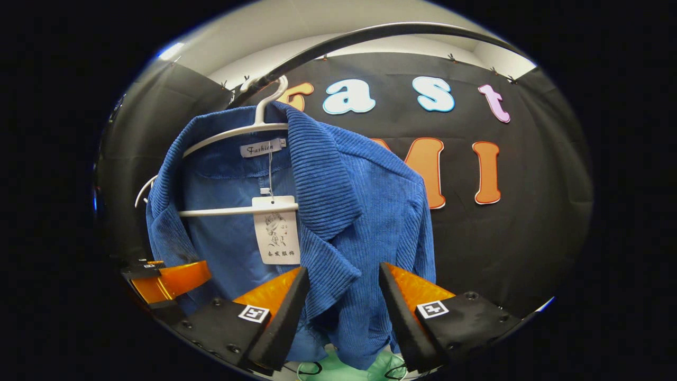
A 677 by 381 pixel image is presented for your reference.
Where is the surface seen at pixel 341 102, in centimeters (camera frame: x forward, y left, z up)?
(71.1, -1.0, 50.3)

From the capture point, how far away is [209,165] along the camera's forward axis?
0.580 ft

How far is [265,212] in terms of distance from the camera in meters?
0.20

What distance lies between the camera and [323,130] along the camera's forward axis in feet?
0.55

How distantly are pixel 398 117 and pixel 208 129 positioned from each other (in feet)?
2.38

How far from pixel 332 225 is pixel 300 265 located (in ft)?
0.27

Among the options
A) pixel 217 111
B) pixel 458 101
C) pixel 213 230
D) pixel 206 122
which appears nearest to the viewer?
pixel 206 122

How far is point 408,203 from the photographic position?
203mm

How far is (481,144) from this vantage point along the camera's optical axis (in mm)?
565

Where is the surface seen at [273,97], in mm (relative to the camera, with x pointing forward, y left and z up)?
(172, 85, 140)

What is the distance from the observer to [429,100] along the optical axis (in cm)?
62.2

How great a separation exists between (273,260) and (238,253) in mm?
58

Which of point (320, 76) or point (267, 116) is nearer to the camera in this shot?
point (267, 116)

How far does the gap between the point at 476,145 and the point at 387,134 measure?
0.45 metres

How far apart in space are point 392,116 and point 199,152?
73.7 centimetres

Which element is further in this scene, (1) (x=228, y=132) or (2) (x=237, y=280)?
(2) (x=237, y=280)

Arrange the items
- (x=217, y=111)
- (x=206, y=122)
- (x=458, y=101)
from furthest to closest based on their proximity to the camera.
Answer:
1. (x=217, y=111)
2. (x=458, y=101)
3. (x=206, y=122)

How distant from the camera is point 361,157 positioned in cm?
19.3

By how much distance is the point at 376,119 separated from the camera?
682 millimetres

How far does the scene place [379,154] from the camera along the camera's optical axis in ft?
0.66

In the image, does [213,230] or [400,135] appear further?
[400,135]

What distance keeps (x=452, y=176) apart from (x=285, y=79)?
2.350ft

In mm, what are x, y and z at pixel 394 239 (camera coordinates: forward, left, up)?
(208, -71, -68)
